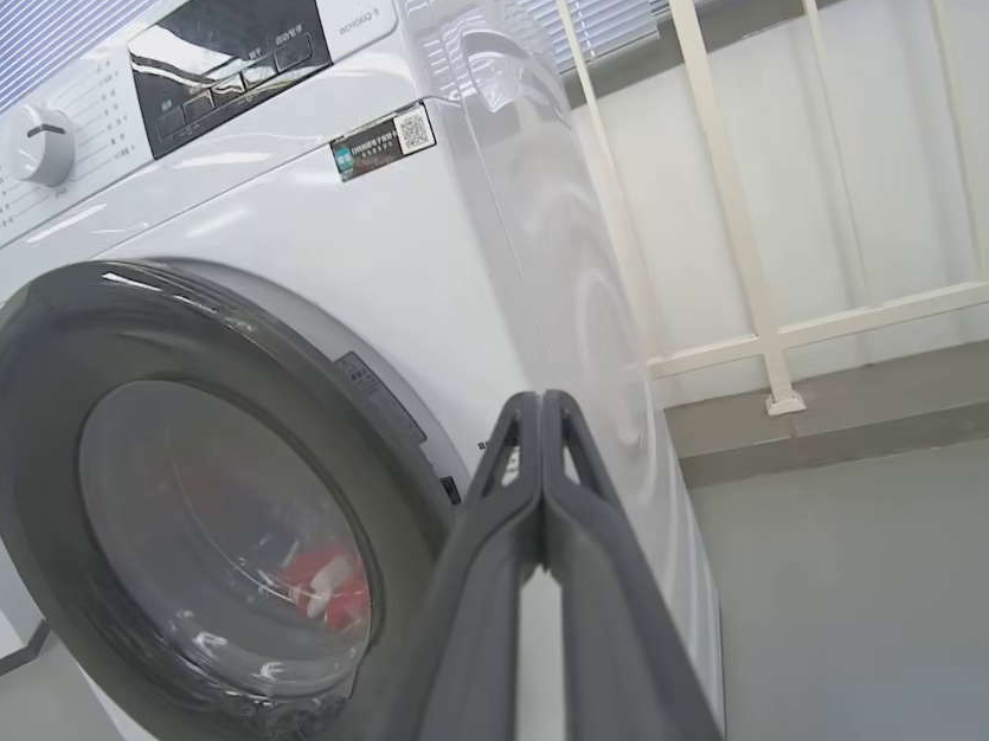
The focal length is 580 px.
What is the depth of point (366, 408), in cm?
34.0
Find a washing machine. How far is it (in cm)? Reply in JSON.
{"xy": [333, 278], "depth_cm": 36.3}
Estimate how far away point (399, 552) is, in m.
0.356
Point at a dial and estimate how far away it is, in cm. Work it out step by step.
Pixel: (40, 146)
Endpoints: (41, 105), (41, 182)
Span in the image = 182 - 105 = 77 px
Real span ≈ 4.9 cm
Depth = focal length * real span / span in the image = 580 * 4.9 / 77 = 36.9 cm
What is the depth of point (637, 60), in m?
1.203
